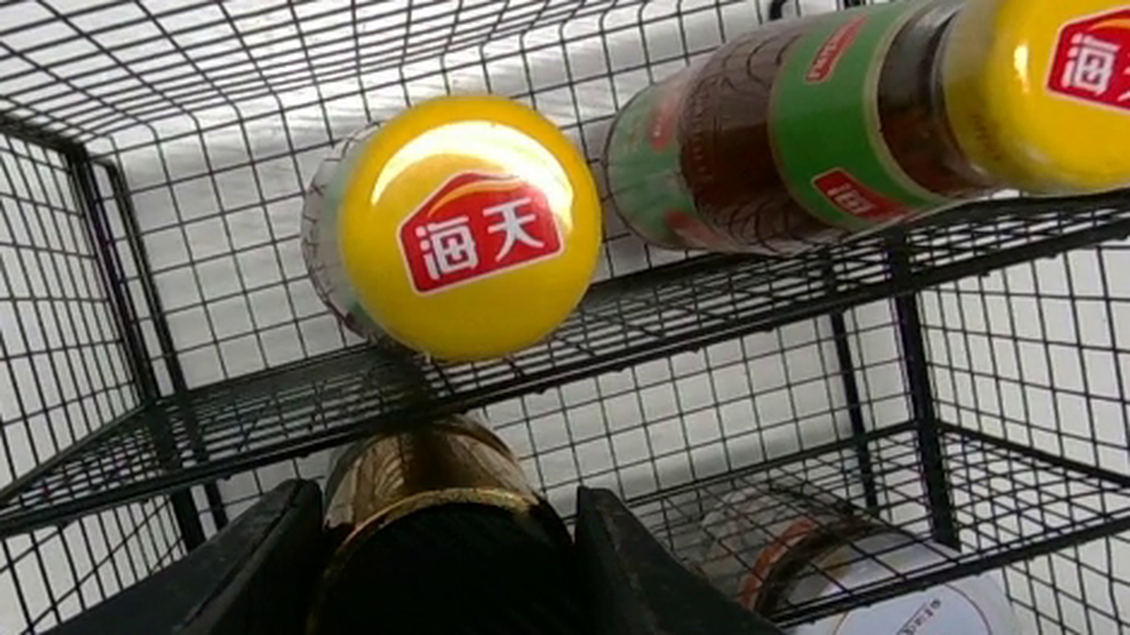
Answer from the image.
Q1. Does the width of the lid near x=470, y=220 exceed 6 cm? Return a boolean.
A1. False

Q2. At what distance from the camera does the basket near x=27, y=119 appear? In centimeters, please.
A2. Approximately 23.8 cm.

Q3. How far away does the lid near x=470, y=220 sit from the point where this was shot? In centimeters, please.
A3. Approximately 11.4 cm.

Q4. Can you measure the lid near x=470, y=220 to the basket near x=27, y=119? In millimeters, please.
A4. Approximately 176 mm.

